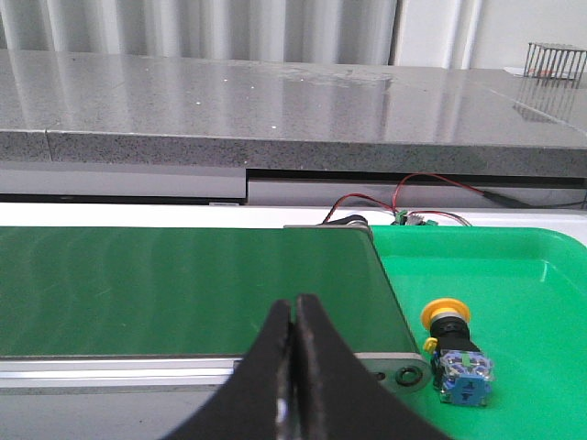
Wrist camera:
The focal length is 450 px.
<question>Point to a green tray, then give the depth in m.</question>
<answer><523, 294>, 0.432 m</answer>
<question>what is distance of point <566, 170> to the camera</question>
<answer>0.566 m.</answer>
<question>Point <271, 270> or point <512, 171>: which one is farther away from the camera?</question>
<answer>Point <512, 171>.</answer>
